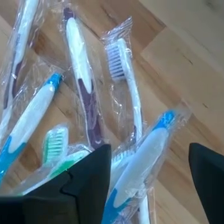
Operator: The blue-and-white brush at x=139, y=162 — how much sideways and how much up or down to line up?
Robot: left 7 mm / down 10 mm
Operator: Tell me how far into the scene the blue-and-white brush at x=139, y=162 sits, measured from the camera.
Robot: 116 mm
